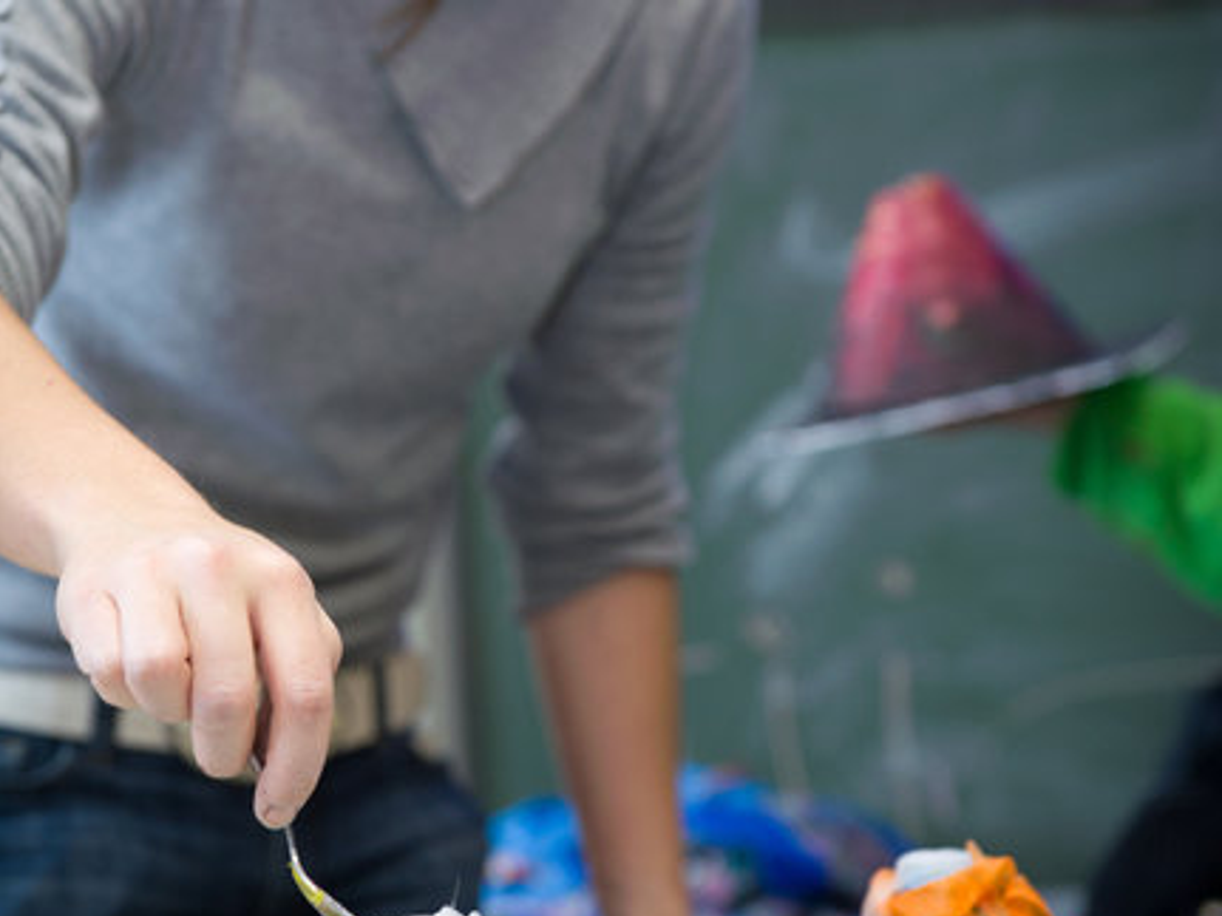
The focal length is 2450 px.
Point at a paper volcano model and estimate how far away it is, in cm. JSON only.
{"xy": [948, 327], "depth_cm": 197.8}
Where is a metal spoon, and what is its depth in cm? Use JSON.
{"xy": [313, 886], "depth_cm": 82.1}
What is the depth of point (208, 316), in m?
1.179
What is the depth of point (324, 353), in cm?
121.4
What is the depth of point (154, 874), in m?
1.192
